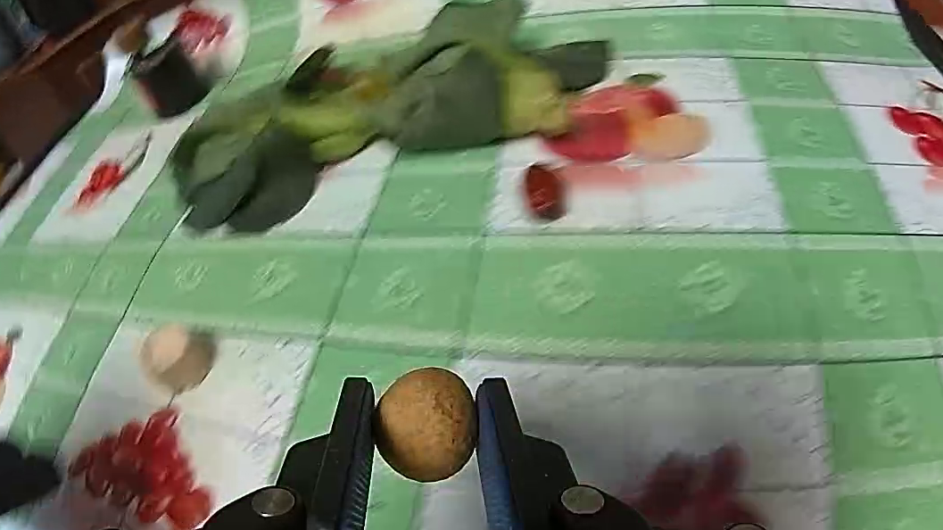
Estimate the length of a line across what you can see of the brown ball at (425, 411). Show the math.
Physical size ~ 2.4 cm
Endpoints: (425, 368), (425, 481)
Size in the image = 481 - 368 = 113 px
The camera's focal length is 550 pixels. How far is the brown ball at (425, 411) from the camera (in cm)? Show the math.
Depth = focal length * physical size / size in the image = 550 * 2.4 / 113 = 11.7 cm
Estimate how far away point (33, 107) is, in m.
1.27
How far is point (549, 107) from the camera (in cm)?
25.2
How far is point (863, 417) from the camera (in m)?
0.14
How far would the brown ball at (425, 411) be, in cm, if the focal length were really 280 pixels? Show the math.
Depth = focal length * physical size / size in the image = 280 * 2.4 / 113 = 5.9 cm
